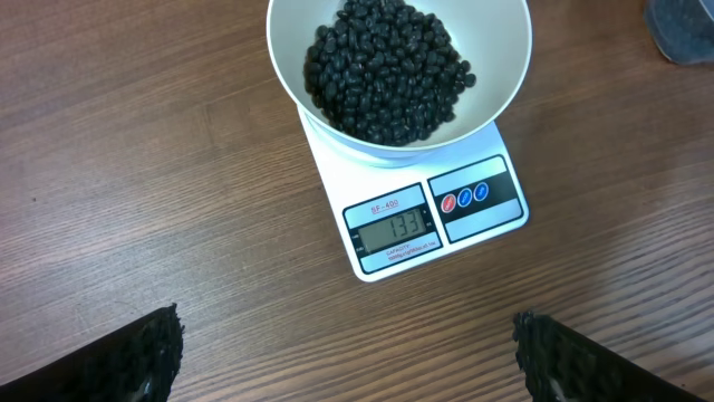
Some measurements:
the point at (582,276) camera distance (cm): 30.5
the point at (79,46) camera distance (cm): 33.1
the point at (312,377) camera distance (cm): 28.6
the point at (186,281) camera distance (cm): 29.6
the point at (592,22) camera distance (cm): 34.8
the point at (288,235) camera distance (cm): 30.5
